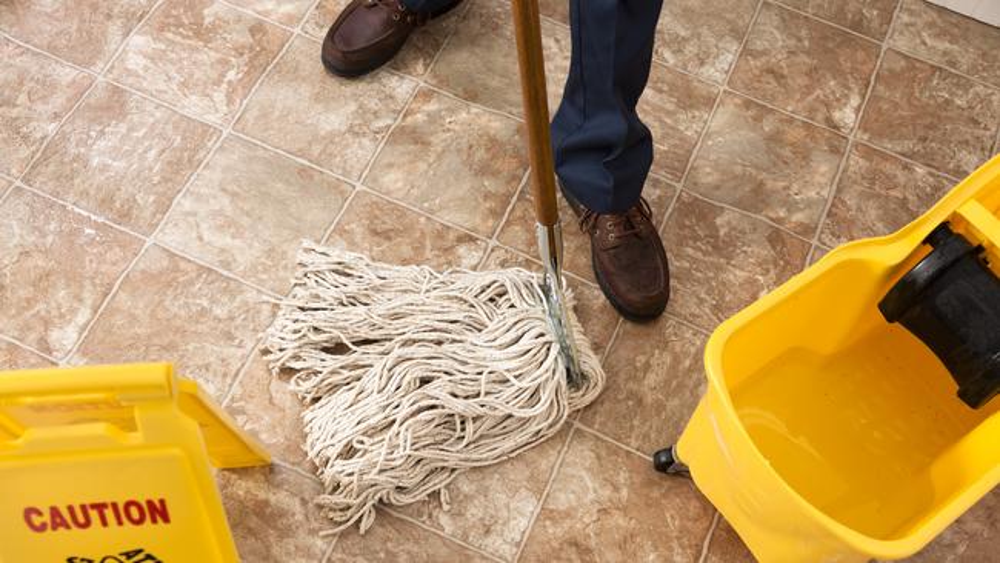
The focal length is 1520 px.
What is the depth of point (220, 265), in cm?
231.2
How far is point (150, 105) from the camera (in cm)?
244.1
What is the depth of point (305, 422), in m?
2.180
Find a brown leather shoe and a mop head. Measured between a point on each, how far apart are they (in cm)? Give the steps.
Brown leather shoe: at (628, 259), depth ≈ 228.8 cm
Mop head: at (419, 376), depth ≈ 217.7 cm
Offset across the image ≈ 35.2 cm
Depth offset = 228.8 − 217.7 = 11.1 cm
Straight-line distance = √(offset across the image² + depth offset²) = √(35.2² + 11.1²) = 36.9 cm
